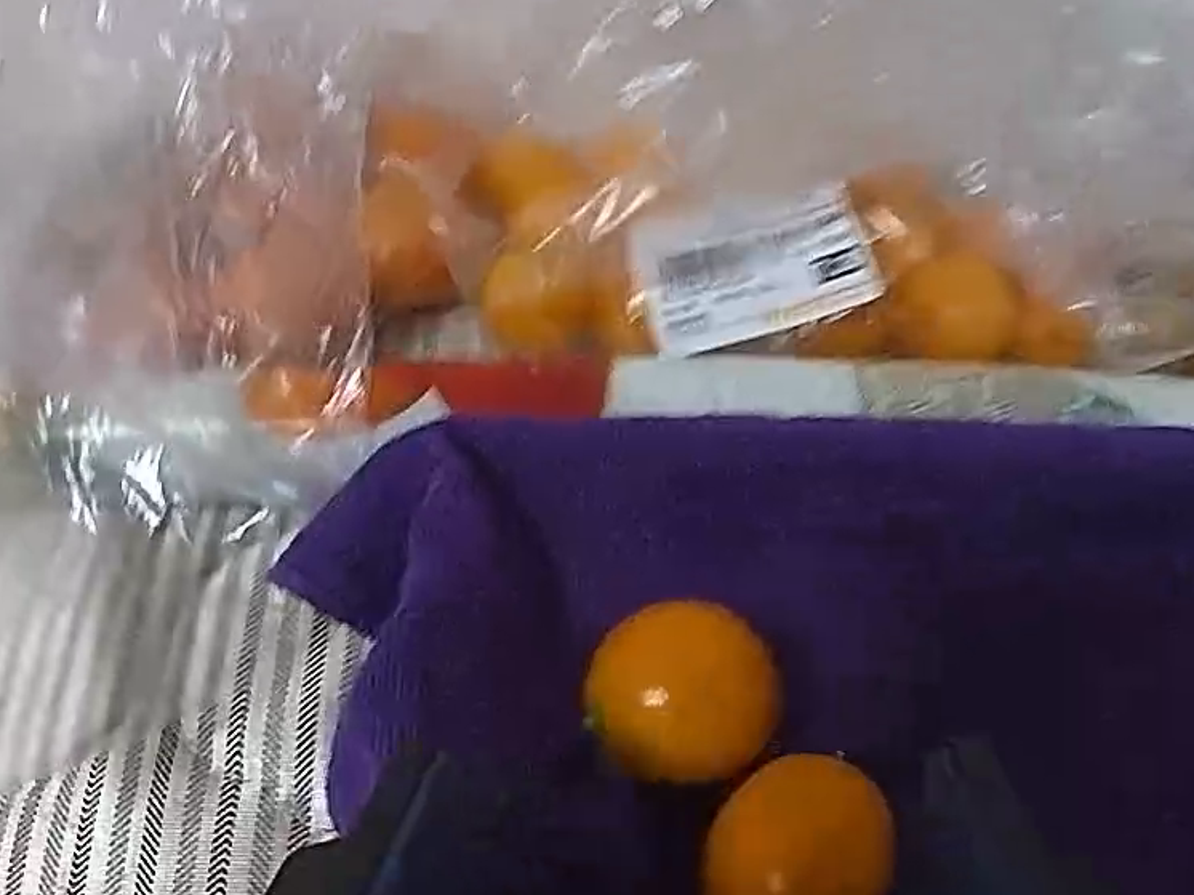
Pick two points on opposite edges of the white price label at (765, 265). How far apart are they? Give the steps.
True size ≈ 6.1 cm
Opposite edges: (637, 296), (870, 240)
Apparent size = √((870 - 637)² + (296 - 240)²) = 240 px
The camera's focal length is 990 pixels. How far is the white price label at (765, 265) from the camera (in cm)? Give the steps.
Depth = focal length · true size / apparent size = 990 · 6.1 / 240 = 25.2 cm
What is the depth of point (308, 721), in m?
0.187
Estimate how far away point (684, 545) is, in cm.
19.7
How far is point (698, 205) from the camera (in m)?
0.244
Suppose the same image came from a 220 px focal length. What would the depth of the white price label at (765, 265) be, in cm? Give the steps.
Depth = focal length · true size / apparent size = 220 · 6.1 / 240 = 5.6 cm
